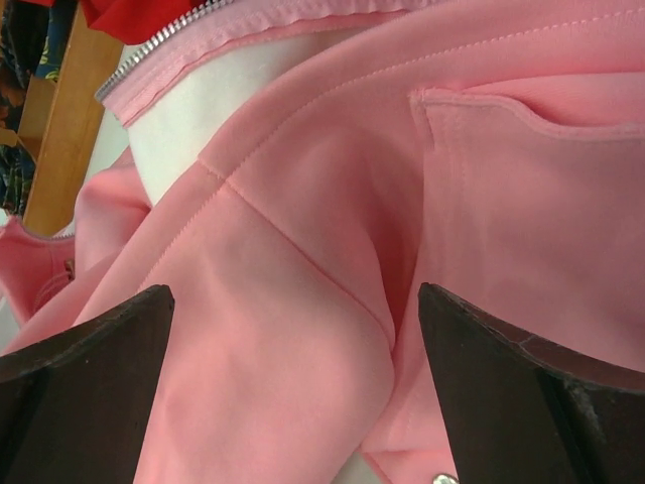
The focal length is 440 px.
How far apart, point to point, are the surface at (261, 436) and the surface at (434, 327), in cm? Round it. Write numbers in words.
Nine centimetres

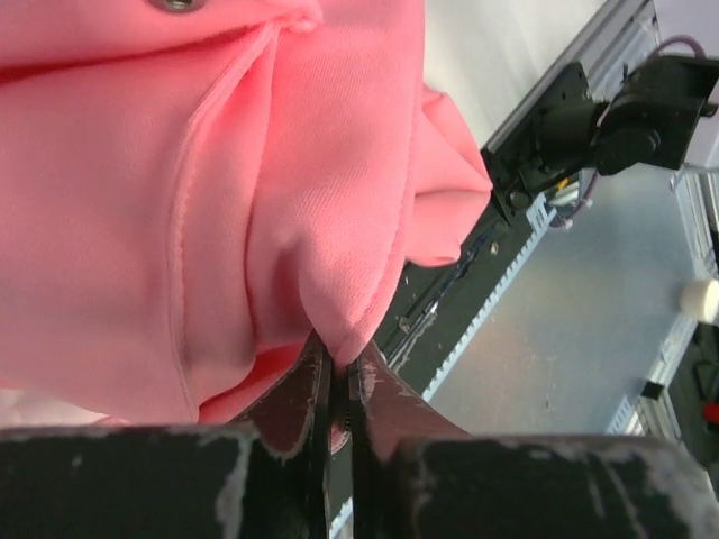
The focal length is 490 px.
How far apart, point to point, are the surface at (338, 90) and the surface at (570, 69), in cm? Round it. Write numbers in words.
Forty-eight centimetres

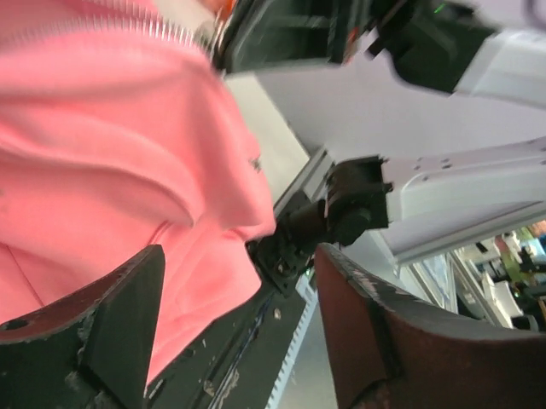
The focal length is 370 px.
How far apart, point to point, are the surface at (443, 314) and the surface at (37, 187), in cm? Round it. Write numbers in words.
Twenty centimetres

